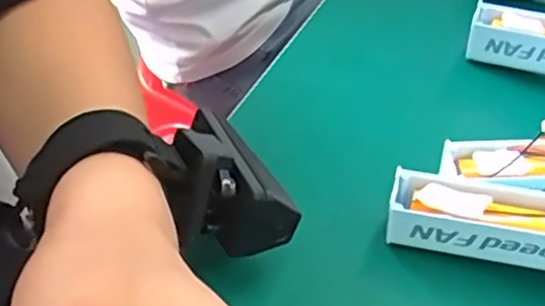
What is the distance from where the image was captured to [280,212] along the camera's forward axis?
10.28 inches

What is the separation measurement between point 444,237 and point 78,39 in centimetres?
20.2

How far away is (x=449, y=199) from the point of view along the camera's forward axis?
0.285 metres

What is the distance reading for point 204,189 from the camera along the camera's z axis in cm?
26.3

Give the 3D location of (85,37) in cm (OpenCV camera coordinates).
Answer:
(-9.2, -5.7, 33.3)

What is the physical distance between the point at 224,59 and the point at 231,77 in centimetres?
3.1

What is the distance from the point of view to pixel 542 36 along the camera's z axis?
0.372 metres

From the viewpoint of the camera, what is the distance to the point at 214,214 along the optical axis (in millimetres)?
265

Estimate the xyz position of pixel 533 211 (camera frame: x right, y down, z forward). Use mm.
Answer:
(117, 26, 281)

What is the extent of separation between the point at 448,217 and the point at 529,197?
0.129ft

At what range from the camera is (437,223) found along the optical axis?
0.280 m

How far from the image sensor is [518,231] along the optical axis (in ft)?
0.882

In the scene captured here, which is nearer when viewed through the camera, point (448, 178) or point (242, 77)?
point (448, 178)

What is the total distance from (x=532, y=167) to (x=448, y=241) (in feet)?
0.193

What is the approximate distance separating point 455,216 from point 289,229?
7.3 cm

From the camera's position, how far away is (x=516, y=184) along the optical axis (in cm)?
28.8

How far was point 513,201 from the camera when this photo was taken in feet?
0.928

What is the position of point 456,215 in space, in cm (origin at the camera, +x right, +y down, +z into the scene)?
(8.1, 2.7, 27.8)

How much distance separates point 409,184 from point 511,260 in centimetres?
5.8

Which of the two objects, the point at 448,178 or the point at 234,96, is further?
the point at 234,96
